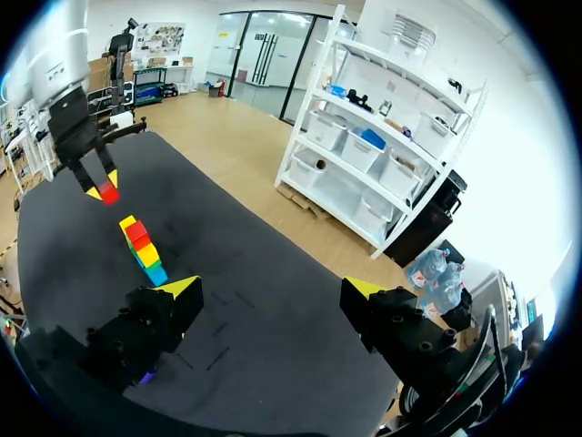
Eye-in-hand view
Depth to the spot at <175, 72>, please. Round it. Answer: About 281 cm.
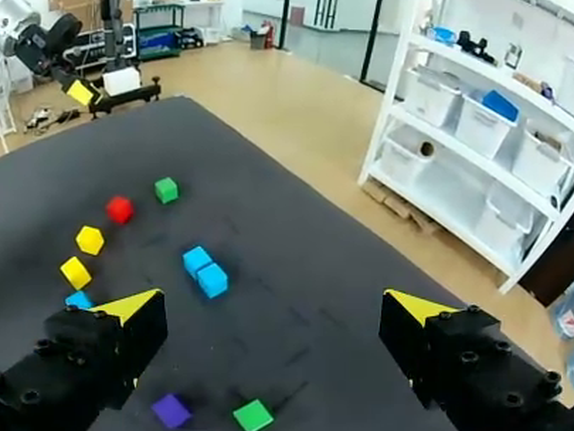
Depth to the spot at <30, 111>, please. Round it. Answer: About 206 cm.
